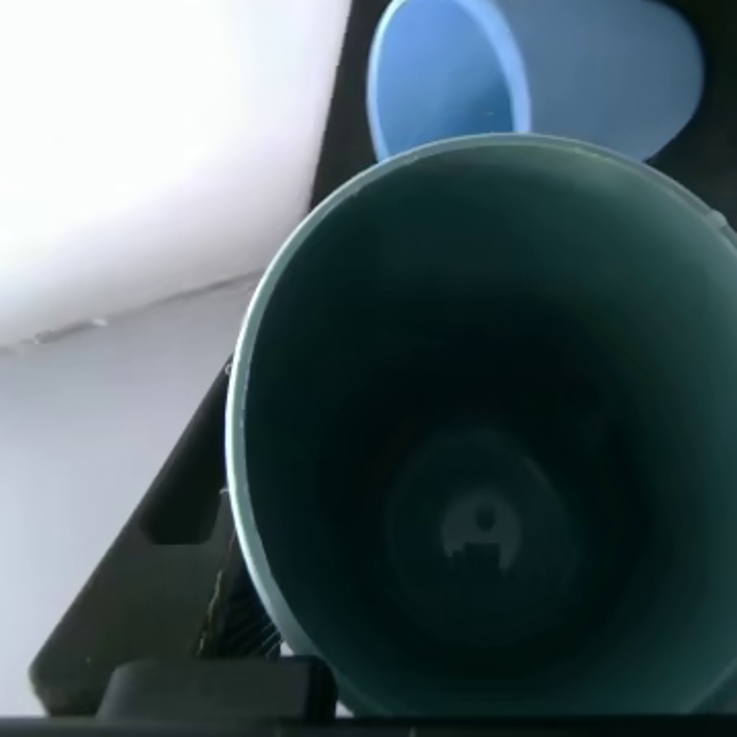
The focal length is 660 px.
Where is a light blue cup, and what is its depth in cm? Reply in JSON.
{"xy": [578, 70], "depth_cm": 18.6}
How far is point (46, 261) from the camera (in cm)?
48.0
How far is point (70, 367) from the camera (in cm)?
55.0
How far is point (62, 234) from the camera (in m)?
0.465
